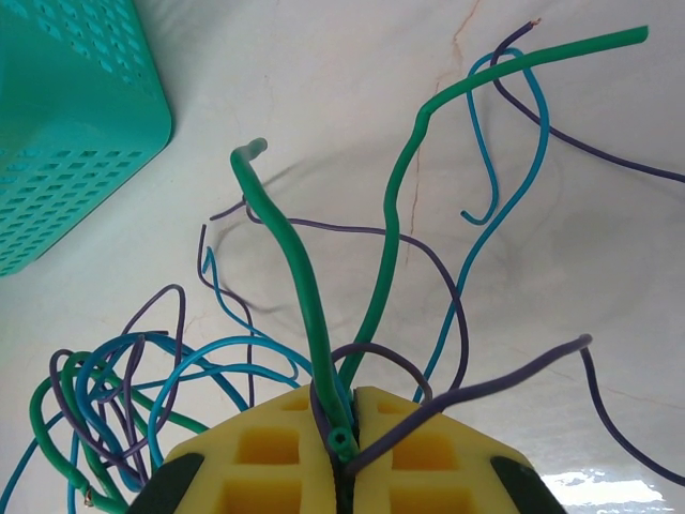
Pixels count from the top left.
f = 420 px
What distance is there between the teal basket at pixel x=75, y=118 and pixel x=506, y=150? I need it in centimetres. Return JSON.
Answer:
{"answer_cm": 17.2}
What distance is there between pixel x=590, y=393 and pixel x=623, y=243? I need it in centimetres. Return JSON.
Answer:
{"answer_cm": 5.0}
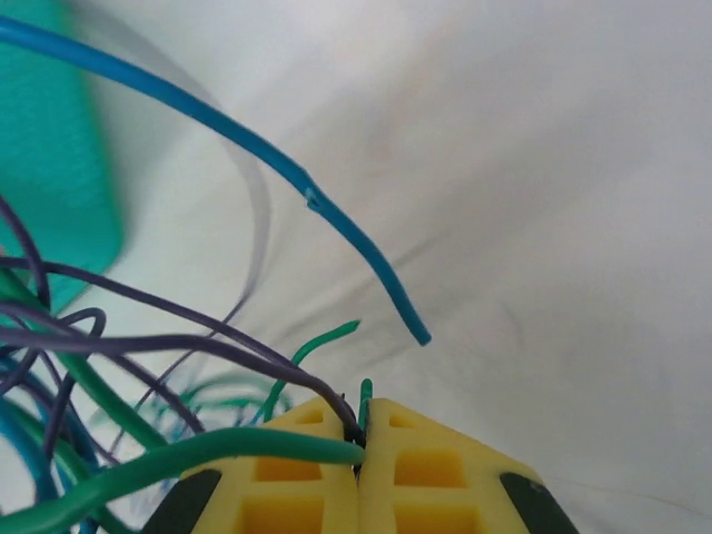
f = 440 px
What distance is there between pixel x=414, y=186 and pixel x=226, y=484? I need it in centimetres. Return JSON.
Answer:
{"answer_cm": 12.7}
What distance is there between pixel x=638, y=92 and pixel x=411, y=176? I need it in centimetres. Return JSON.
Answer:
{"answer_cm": 7.6}
